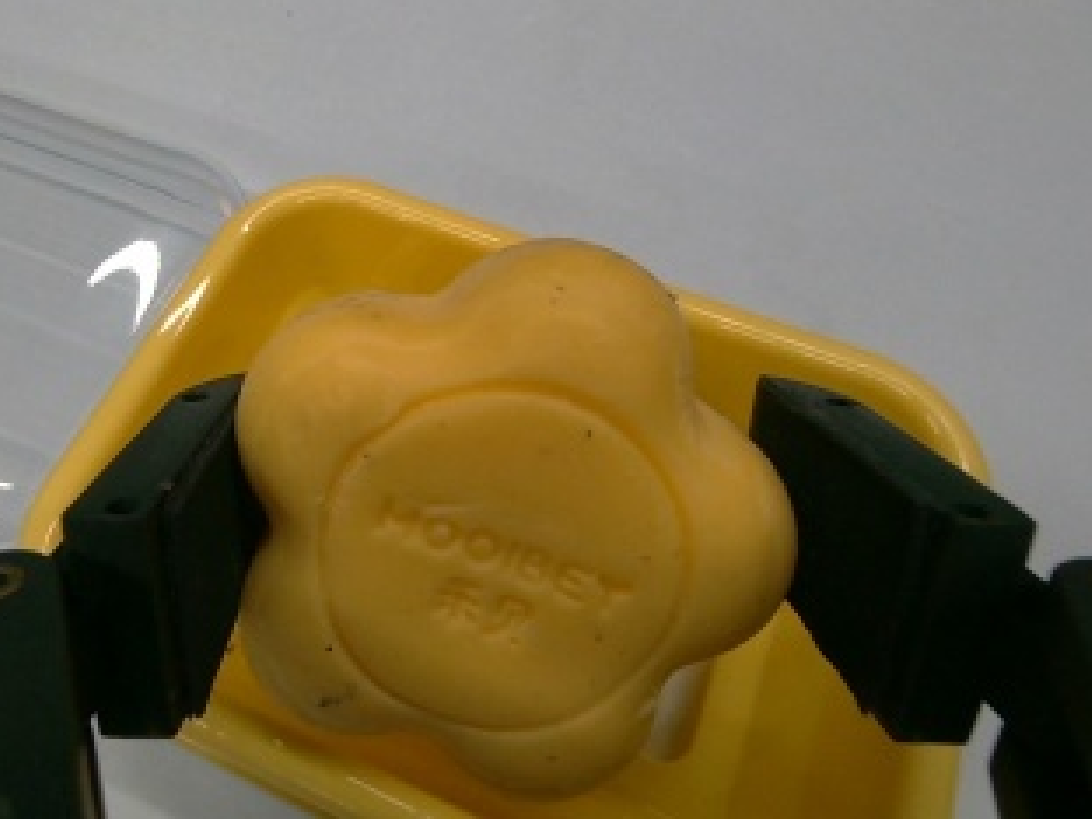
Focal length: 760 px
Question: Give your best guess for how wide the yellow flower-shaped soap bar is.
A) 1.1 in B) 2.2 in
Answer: B) 2.2 in

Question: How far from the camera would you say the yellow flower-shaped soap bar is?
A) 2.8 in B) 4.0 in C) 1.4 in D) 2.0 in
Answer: A) 2.8 in

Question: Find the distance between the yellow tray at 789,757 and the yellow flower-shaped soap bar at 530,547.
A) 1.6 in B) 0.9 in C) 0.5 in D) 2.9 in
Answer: D) 2.9 in

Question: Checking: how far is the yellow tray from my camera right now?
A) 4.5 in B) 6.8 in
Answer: A) 4.5 in

